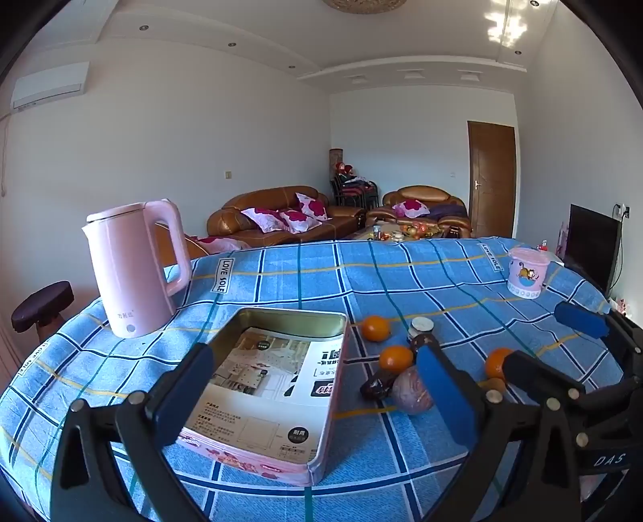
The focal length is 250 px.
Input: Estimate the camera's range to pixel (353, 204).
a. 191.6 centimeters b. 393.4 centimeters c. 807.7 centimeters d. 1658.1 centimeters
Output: b
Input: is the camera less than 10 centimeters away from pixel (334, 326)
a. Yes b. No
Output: b
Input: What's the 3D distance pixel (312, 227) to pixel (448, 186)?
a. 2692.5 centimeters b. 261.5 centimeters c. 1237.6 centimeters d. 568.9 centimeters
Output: b
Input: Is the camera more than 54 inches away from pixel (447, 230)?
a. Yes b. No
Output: a
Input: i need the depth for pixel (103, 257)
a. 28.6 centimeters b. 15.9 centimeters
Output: a
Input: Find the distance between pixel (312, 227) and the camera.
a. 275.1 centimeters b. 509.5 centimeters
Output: a
